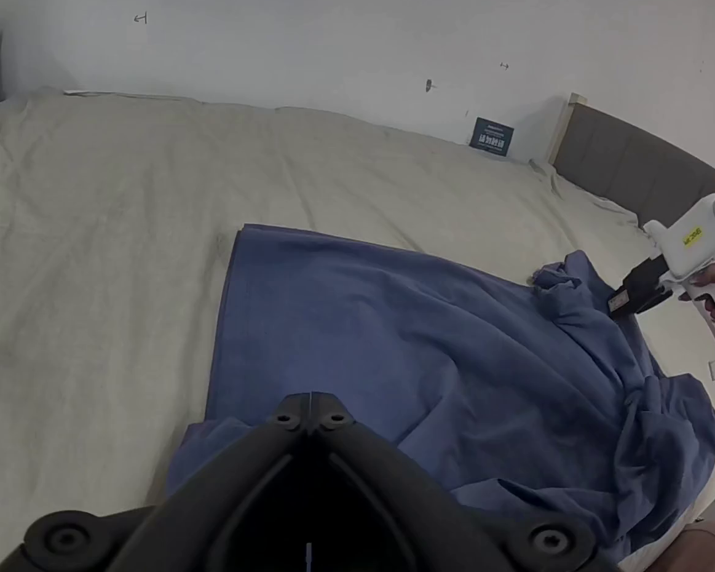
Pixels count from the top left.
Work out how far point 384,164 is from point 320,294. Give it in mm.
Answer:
About 457 mm
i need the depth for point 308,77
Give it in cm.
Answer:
About 96.0 cm
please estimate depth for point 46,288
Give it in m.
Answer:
About 0.226 m
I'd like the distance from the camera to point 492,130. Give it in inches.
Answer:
About 46.0 in
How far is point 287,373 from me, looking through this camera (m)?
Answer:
About 0.253 m
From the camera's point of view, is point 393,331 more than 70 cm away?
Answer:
Nope
